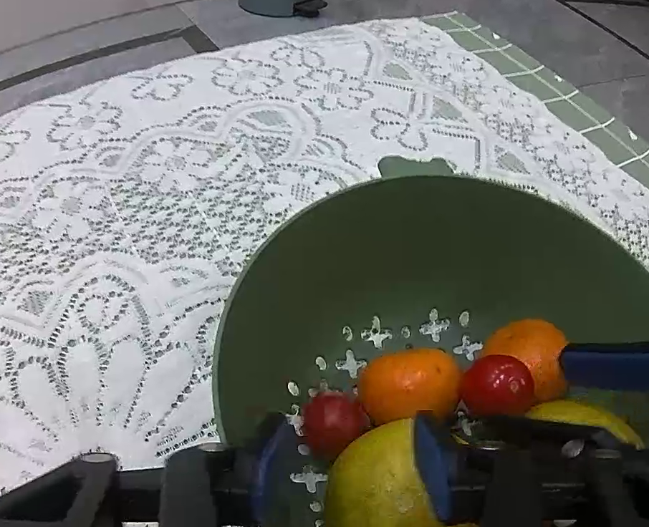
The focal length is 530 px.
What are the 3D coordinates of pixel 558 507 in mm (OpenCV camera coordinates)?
(44, 45, 86)

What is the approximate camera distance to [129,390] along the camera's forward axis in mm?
241

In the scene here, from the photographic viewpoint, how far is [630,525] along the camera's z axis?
0.063 m

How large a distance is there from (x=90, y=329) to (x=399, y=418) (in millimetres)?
165

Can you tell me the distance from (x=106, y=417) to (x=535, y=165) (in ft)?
1.137

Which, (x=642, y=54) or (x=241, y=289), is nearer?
(x=241, y=289)

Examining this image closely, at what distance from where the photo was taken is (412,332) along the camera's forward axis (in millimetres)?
275

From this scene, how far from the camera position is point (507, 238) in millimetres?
248

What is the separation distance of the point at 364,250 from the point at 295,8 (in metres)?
1.455

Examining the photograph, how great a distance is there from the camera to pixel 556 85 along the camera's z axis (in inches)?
19.88

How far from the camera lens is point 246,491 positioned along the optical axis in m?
0.100

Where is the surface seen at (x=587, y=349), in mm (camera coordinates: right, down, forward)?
(98, 31, 180)

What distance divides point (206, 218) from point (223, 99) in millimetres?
137

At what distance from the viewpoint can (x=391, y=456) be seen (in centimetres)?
17.5

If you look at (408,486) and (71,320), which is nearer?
(408,486)

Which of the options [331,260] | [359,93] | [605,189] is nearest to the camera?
[331,260]

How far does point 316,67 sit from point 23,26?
1283mm

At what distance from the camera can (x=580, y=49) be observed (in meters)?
1.667

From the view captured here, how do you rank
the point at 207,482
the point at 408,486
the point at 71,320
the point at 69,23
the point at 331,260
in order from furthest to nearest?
the point at 69,23 > the point at 71,320 > the point at 331,260 > the point at 408,486 > the point at 207,482

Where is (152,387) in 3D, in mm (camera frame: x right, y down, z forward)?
(-83, 59, 244)

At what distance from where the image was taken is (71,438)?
219mm

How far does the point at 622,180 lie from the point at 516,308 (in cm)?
22.7

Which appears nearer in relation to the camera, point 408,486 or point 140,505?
point 140,505
